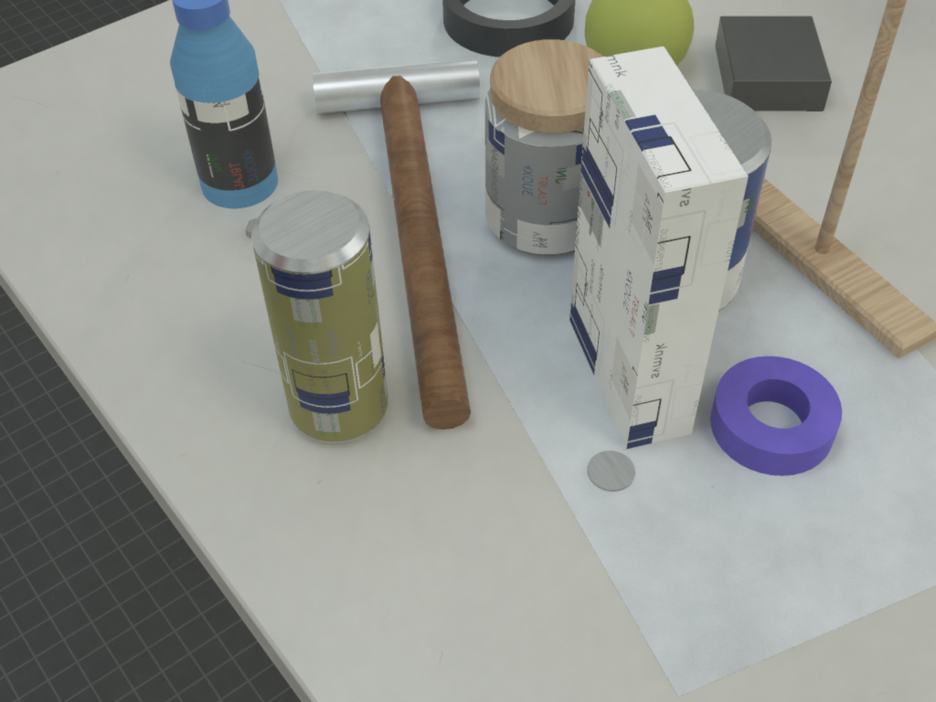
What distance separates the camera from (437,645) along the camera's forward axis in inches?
20.79

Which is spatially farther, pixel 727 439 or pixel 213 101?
pixel 213 101

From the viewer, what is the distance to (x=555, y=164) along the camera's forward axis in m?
0.631

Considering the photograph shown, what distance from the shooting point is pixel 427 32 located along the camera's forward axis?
33.18 inches

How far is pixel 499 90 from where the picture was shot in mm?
622

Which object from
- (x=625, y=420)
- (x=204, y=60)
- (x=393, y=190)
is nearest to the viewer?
(x=625, y=420)

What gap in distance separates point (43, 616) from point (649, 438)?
4.072ft

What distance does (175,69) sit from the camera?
656 millimetres

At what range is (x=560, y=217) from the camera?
661mm

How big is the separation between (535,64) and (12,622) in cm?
126.7

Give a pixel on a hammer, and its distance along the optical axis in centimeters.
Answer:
(416, 211), 68.0 centimeters

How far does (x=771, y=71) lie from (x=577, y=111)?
0.715 feet

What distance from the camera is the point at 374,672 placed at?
0.520 m

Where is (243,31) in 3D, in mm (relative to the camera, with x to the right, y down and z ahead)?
(-165, -235, 848)

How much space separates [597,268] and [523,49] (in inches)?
5.79

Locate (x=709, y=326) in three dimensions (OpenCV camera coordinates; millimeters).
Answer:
(112, -11, 537)

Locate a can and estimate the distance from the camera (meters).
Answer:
[323,313], 0.523 meters

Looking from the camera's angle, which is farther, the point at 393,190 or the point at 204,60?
the point at 393,190

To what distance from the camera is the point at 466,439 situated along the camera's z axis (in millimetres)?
604
